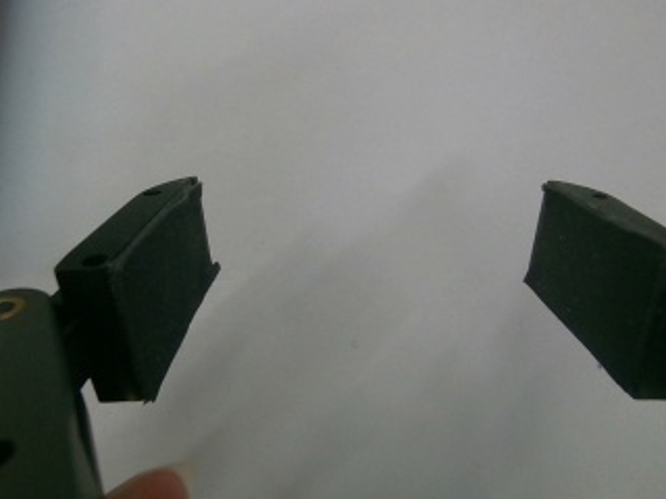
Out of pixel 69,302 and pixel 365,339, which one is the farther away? pixel 365,339
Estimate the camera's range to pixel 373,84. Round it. about 6 inches
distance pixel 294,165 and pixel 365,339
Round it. about 2 inches
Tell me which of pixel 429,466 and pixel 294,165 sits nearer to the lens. pixel 429,466
